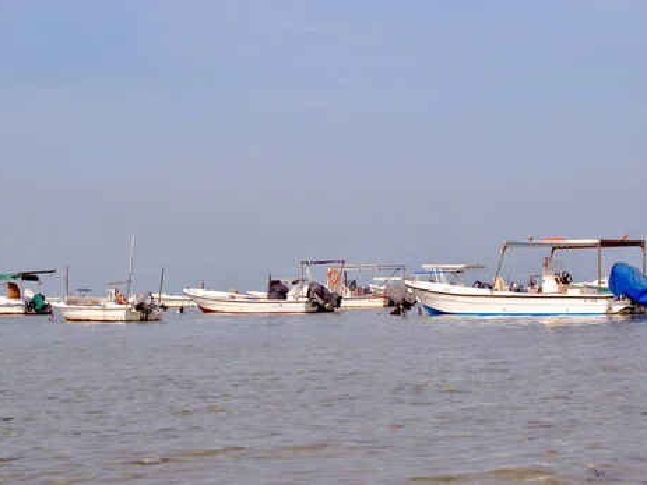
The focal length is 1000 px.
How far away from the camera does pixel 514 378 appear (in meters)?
23.9

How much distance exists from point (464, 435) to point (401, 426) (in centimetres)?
137

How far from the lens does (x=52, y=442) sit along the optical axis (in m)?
15.0

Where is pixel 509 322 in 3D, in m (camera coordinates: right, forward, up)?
(10.05, 54.51, -4.31)

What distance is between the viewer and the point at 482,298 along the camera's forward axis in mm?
55763

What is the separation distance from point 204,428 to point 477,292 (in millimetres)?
40935

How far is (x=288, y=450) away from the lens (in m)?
13.8

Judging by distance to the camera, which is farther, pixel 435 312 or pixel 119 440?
pixel 435 312

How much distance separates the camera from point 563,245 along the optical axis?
5590cm

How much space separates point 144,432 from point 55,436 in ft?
4.55

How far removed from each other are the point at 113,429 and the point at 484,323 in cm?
3892

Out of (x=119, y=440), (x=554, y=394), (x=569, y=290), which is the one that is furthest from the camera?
(x=569, y=290)

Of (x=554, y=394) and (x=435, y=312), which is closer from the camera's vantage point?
(x=554, y=394)

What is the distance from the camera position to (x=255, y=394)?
21.4 metres

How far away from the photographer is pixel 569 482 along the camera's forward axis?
11.3m

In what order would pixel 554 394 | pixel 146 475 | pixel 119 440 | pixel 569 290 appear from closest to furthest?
pixel 146 475 → pixel 119 440 → pixel 554 394 → pixel 569 290

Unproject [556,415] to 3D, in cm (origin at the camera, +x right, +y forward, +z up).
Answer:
(389, 1683, -289)

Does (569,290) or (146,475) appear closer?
(146,475)

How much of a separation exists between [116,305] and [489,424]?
55.2 meters

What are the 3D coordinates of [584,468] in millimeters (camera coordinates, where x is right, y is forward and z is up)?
(3121, 12064, -2705)

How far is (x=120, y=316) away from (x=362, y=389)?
48283 millimetres

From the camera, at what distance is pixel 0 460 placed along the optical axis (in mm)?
13576

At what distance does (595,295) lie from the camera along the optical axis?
54217 millimetres
